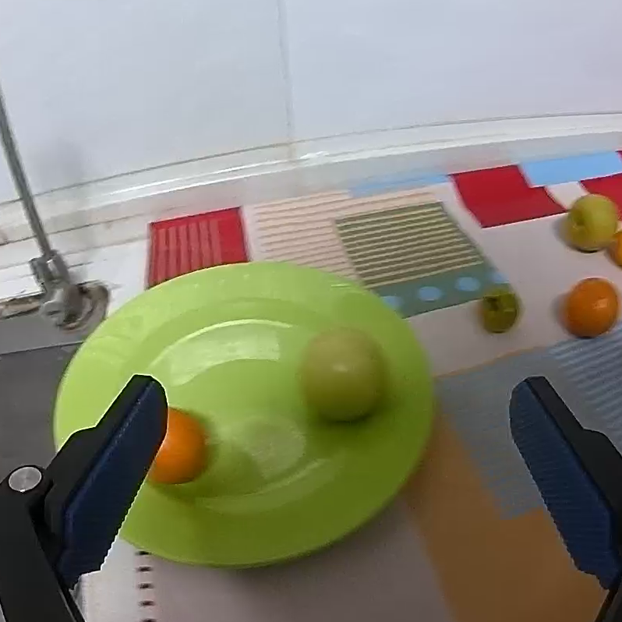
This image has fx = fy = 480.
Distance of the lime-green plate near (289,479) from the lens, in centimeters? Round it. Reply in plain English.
Relative to the camera, the lime-green plate near (289,479) sits at a depth of 23 cm.

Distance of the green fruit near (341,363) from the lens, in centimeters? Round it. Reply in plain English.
Relative to the camera, the green fruit near (341,363) sits at a depth of 24 cm.

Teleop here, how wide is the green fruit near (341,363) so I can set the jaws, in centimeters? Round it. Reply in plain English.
From the image, the width of the green fruit near (341,363) is estimated at 5 cm.

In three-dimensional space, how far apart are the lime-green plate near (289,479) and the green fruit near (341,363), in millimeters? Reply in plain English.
Going straight from the lime-green plate near (289,479) to the green fruit near (341,363) covers 67 mm.

